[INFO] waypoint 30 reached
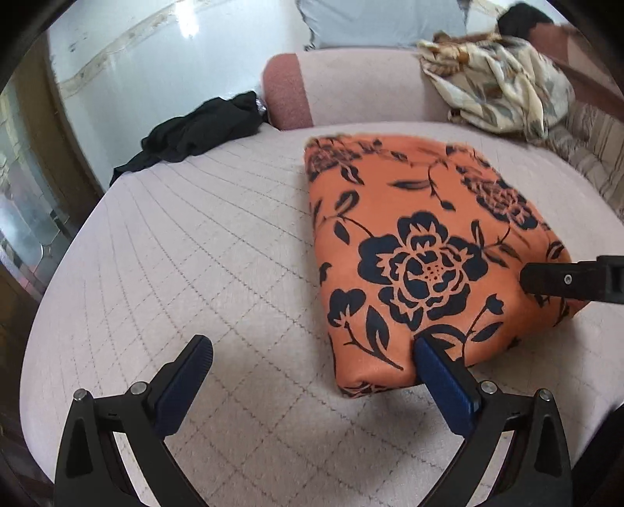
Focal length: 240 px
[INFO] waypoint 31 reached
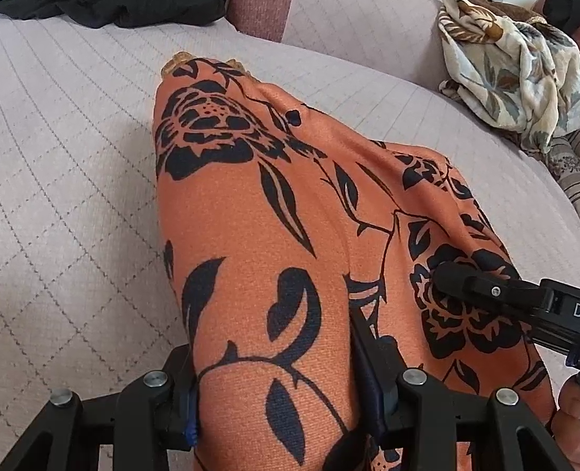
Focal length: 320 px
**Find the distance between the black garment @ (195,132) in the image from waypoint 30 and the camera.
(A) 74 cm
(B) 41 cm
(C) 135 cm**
(B)

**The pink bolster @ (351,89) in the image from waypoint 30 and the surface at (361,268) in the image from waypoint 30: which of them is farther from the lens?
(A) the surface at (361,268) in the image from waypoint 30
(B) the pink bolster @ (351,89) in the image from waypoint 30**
(B)

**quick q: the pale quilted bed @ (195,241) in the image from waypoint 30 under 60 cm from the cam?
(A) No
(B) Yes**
(B)

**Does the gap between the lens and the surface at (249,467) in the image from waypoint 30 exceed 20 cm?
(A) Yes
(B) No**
(B)

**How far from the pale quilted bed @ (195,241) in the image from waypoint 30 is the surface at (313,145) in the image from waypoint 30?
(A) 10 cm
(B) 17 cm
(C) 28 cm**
(B)

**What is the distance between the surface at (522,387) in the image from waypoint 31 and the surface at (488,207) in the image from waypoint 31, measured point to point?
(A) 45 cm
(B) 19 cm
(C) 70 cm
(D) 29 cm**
(D)

